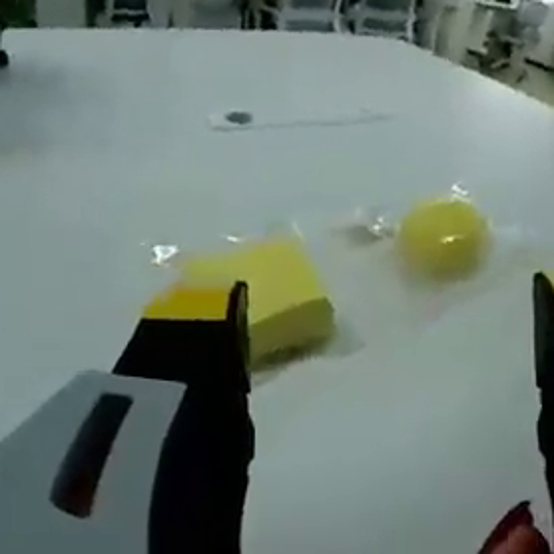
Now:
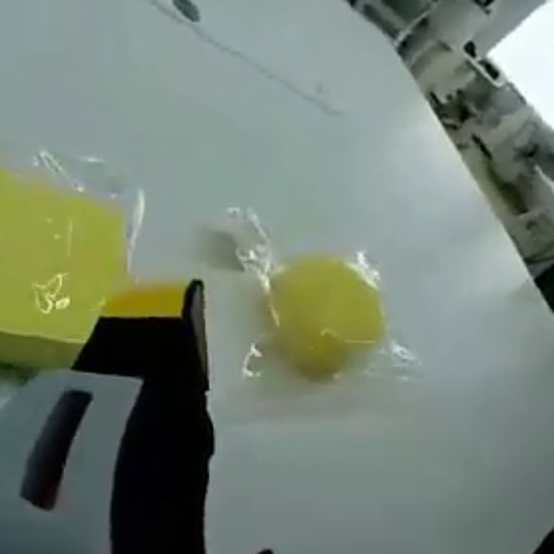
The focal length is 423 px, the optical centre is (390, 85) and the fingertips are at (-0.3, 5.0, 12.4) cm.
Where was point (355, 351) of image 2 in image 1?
[478, 248]
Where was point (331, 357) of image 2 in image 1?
[459, 256]
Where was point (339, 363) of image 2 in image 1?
[471, 262]
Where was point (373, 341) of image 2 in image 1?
[481, 231]
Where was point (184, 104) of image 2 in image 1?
[282, 170]
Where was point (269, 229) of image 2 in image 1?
[384, 206]
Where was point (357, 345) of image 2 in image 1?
[476, 244]
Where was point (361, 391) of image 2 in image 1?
[498, 272]
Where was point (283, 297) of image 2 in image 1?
[407, 235]
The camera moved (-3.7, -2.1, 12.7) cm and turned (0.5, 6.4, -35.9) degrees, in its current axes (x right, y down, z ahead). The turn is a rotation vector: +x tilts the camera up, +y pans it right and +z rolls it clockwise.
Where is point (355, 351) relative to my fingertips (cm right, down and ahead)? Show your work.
In image 1: (478, 248)
Lens distortion: too large to triangulate
Depth ≈ 22.2 cm
Right of the camera ≈ -2.1 cm
Down from the camera ≈ 16.3 cm
Offset = (right, down, depth) - fingertips = (-2.1, 16.3, 22.2) - (-0.3, 5.0, 12.4) = (-1.8, 11.3, 9.8) cm
Between the fingers? no
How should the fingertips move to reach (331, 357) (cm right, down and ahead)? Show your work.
In image 1: (459, 256)
Lens distortion: too large to triangulate
Depth ≈ 21.7 cm
Right of the camera ≈ -3.6 cm
Down from the camera ≈ 16.6 cm
Offset = (right, down, depth) - fingertips = (-3.6, 16.6, 21.7) - (-0.3, 5.0, 12.4) = (-3.3, 11.6, 9.3) cm
Between the fingers? no
